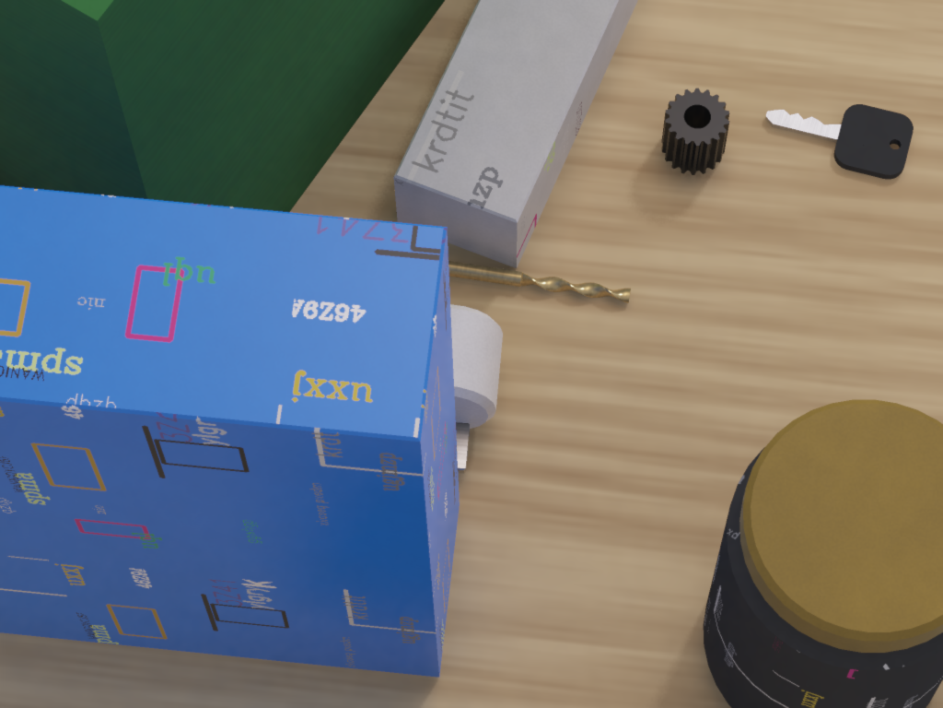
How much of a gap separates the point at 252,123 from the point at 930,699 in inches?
11.05

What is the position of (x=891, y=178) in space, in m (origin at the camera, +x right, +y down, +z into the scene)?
(0.147, -0.061, 0.910)

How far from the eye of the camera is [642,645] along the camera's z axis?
2.774 feet

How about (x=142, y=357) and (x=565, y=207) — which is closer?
(x=142, y=357)

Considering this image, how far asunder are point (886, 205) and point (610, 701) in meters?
0.203

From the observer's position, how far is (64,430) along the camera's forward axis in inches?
26.20

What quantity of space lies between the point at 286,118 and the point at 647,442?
16.1cm

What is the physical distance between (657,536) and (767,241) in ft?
0.376

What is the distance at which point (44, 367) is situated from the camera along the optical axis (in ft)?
2.144

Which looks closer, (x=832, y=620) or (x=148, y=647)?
(x=832, y=620)

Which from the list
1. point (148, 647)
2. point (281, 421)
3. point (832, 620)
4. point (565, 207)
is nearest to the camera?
point (281, 421)

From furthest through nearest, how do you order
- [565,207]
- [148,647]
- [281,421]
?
[565,207]
[148,647]
[281,421]

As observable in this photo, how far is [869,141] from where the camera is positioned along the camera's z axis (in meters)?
0.912

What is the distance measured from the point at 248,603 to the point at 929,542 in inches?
8.09

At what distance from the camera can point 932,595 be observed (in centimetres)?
72.4

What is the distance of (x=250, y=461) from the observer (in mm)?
672

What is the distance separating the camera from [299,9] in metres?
0.814

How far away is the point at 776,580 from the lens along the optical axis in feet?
2.382

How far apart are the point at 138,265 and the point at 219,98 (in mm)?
139

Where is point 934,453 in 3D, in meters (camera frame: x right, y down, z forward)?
(0.131, 0.028, 0.740)

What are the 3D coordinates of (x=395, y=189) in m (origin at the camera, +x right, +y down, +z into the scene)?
(-0.026, -0.055, 0.880)

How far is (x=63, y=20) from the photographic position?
70.0 centimetres
